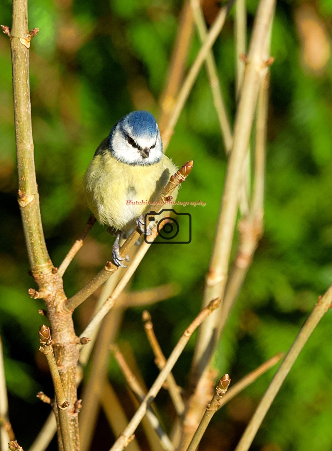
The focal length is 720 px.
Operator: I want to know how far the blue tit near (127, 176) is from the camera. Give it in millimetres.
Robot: About 384 millimetres.
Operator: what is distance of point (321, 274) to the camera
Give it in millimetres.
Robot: About 485 millimetres.
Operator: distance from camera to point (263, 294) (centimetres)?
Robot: About 50.8 centimetres.
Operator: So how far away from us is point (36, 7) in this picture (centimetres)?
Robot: About 48.8 centimetres.
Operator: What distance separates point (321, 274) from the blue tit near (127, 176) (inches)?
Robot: About 6.7 inches.
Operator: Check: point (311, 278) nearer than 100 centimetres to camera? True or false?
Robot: True.
